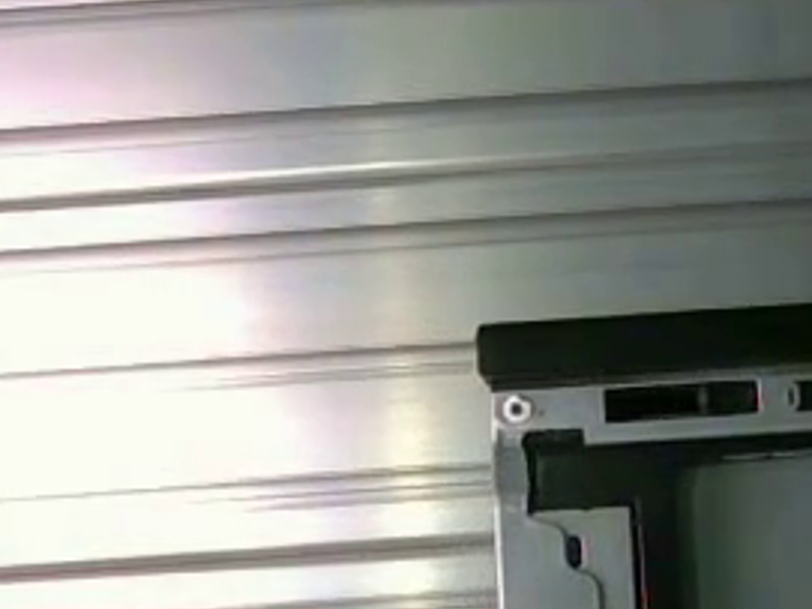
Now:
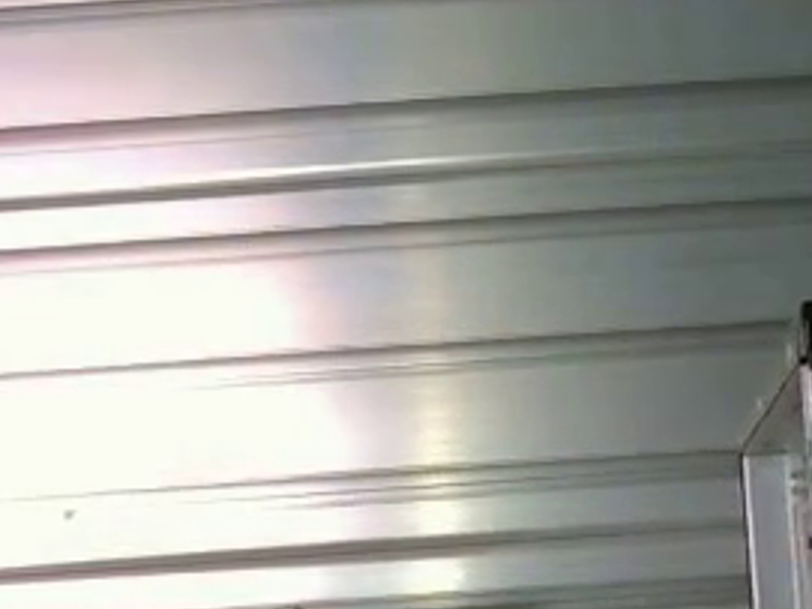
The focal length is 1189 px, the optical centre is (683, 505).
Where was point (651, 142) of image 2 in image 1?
[476, 155]
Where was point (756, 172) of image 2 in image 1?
[581, 185]
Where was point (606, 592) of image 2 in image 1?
[427, 604]
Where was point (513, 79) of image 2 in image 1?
[340, 92]
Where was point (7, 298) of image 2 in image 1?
out of view
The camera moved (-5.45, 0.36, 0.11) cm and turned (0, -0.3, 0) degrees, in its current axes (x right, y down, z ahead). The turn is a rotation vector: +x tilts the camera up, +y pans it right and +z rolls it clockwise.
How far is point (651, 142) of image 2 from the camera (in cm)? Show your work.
Same point in image 1: (476, 155)
Lens distortion: small
With the camera's turn undone = (476, 155) rotated by (0, 0.3, 0) degrees = (482, 155)
Disparity in x = 482 − 651 = -169 px
Pixels from centre = 482 − 683 = -201 px
Depth = (focal length × move right − pixels from centre × move ahead) / disparity = (1189 × (-5.45) − (-201) × 0.11) / (-169) = (-6480.05 − (-22.11)) / (-169) = -6457.94 / (-169) = 38.2 cm
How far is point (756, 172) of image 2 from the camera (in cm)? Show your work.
Same point in image 1: (581, 185)
Lens distortion: small
With the camera's turn undone = (581, 185) rotated by (0, 0.3, 0) degrees = (587, 185)
Disparity in x = 587 − 756 = -169 px
Pixels from centre = 587 − 683 = -96 px
Depth = (focal length × move right − pixels from centre × move ahead) / disparity = (1189 × (-5.45) − (-96) × 0.11) / (-169) = (-6480.05 − (-10.56)) / (-169) = -6469.49 / (-169) = 38.3 cm
